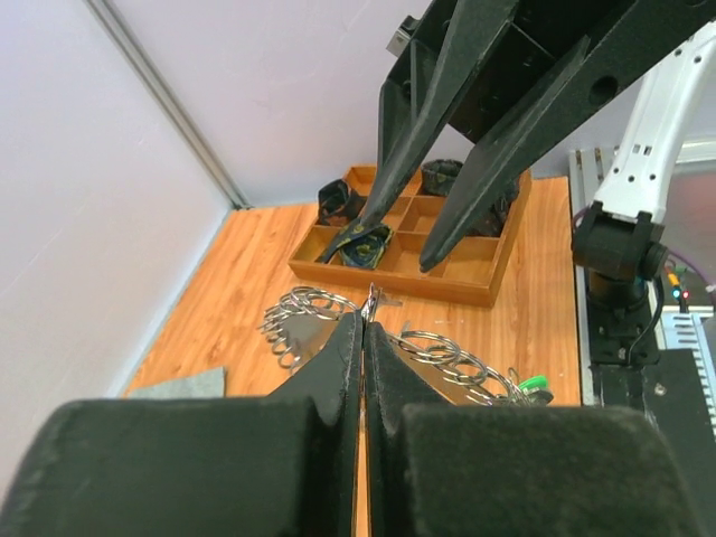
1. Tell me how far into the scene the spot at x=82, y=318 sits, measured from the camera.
~708 mm
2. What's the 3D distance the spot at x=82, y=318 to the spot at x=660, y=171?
~823 mm
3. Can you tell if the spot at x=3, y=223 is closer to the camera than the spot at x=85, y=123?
Yep
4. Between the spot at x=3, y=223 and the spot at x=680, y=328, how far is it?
~896 mm
